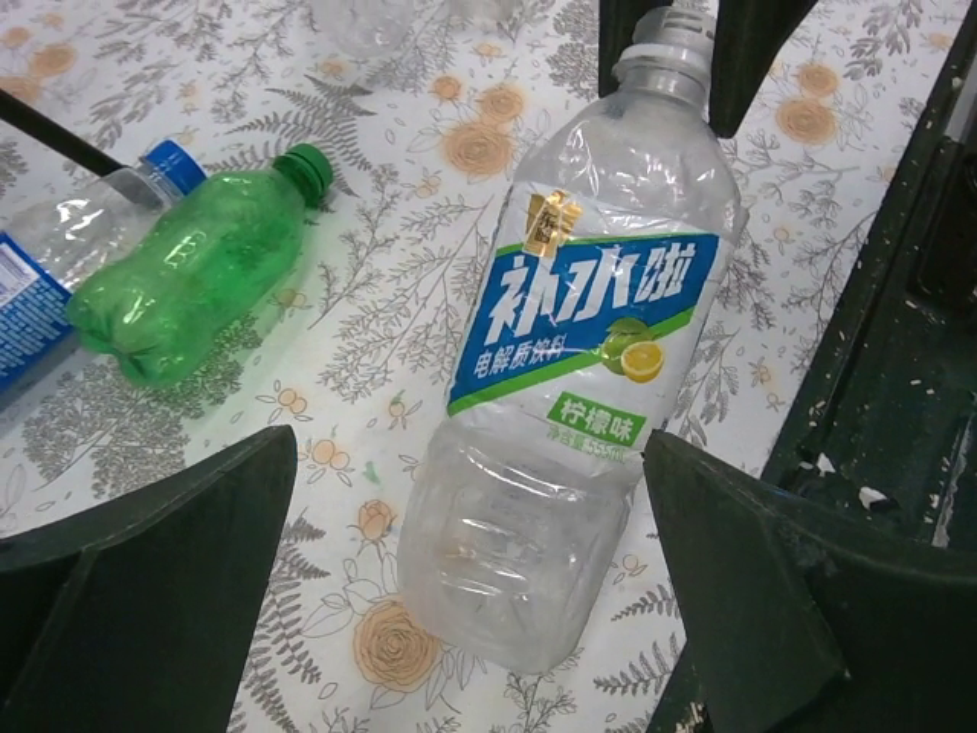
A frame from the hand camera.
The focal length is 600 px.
> If this photo were printed on thin paper and held up to a light, would the green bottle at (x=154, y=309) look to the left or right of the white cap at (x=677, y=37) when seen from the back?
right
> If this image were shown on a transparent display and viewed from its front, is the white cap at (x=677, y=37) to the left or right of the green bottle at (x=154, y=309)?
right
> With only the camera's flash as light, would the white cap at (x=677, y=37) receive less flash light than the green bottle at (x=154, y=309)?
no
> If the photo is trimmed a little at a time from the top, which of the white cap at (x=677, y=37) or the green bottle at (x=154, y=309) gets cut off first?
the white cap
